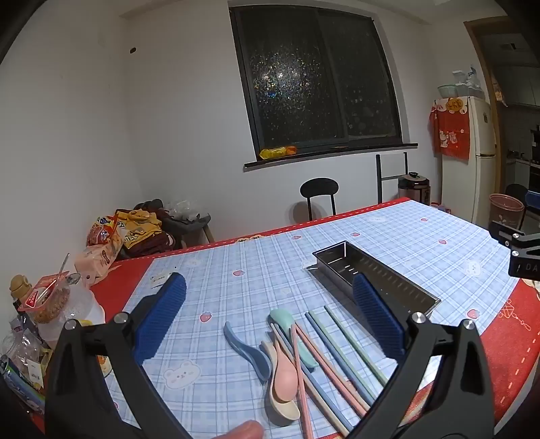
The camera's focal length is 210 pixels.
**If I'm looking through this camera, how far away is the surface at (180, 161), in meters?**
1.29

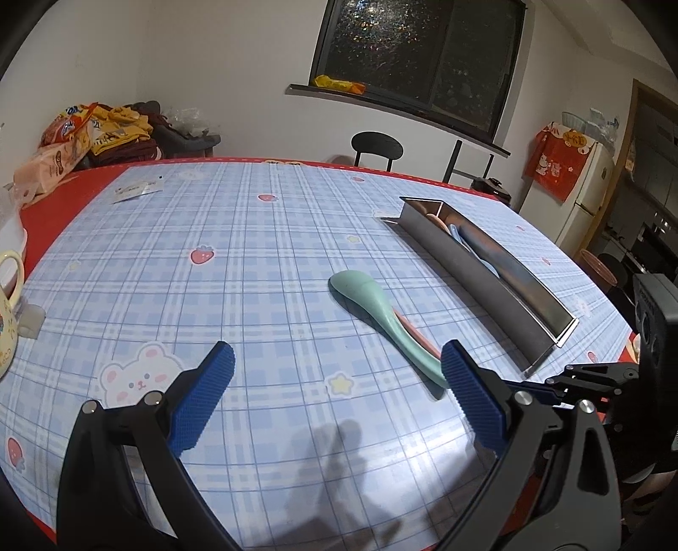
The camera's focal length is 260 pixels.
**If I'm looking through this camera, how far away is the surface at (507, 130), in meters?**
1.40

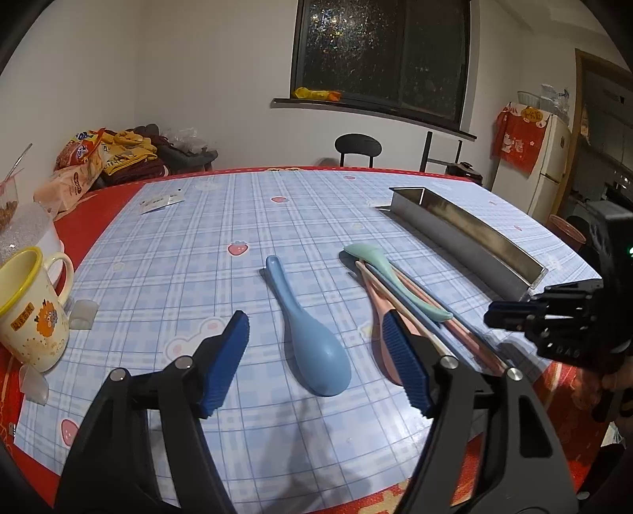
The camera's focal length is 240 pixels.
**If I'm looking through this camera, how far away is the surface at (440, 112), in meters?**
1.51

